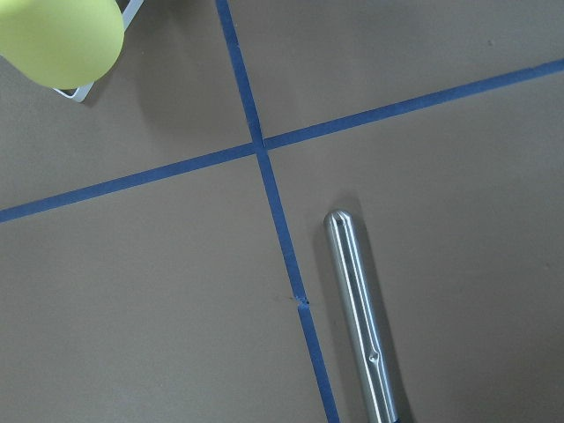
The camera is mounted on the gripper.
The surface at 16,170 sits 14 inches from the camera.
The range from the camera to the surface at 463,89 is 13 inches.
The surface at 173,264 lies at roughly 14 inches from the camera.
The direct distance between the surface at 323,177 and the surface at 16,170 works out to 10 inches.
The depth of the surface at 29,305 is 14 inches.
Relative to the camera, the surface at 19,137 sits at a depth of 14 inches.
Between the surface at 463,89 and the surface at 173,264, the distance is 11 inches.
Taking depth into account, the surface at 19,137 and the surface at 29,305 are 6 inches apart.
